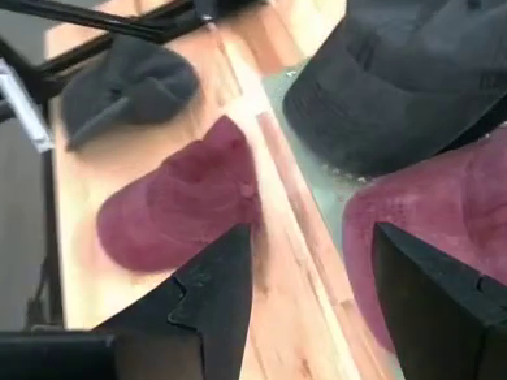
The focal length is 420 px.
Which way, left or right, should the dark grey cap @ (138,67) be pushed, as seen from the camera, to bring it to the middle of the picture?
right
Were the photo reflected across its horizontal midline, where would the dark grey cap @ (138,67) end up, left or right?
left
